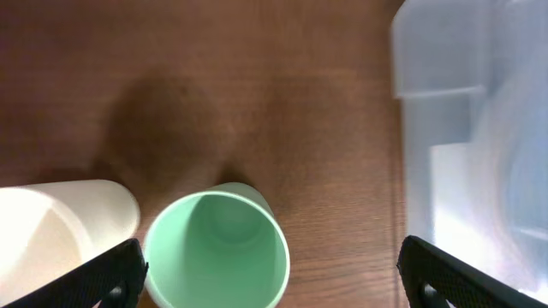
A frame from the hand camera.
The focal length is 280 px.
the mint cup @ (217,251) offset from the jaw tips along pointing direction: 0.090 m
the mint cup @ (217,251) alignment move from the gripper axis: left: 0.044 m; down: 0.091 m
